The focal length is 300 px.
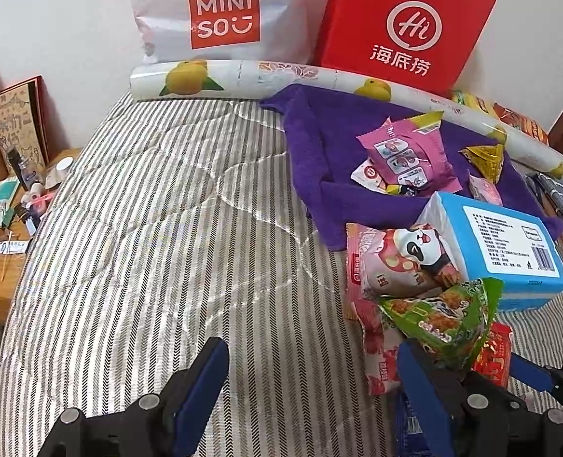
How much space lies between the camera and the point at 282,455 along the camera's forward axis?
0.441 feet

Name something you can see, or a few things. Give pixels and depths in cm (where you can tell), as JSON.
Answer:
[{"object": "patterned book", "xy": [19, 124]}, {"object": "red paper bag", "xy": [407, 23], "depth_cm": 32.3}, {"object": "crumpled purple towel", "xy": [318, 148], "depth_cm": 27.2}, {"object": "grey-and-white striped quilted cover", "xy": [164, 240], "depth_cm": 22.3}]

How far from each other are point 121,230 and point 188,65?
235 millimetres

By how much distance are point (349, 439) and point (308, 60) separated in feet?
1.55

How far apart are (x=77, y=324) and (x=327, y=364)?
17.8 cm

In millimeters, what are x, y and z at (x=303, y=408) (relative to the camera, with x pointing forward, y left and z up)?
(155, -11, -108)

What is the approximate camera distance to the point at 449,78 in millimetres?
386

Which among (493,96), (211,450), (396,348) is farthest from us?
(493,96)

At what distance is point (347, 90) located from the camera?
36.0 centimetres

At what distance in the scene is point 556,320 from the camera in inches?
8.53

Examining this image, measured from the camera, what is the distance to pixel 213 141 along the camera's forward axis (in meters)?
0.31

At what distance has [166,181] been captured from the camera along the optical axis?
0.869ft

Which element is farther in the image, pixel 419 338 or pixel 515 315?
pixel 515 315

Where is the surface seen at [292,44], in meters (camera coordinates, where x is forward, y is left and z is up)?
(0.359, -0.008, 0.260)

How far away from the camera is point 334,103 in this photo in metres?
0.36

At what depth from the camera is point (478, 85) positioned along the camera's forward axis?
49.3 cm

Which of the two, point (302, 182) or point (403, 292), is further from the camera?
point (302, 182)

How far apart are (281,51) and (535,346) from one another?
1.528 ft
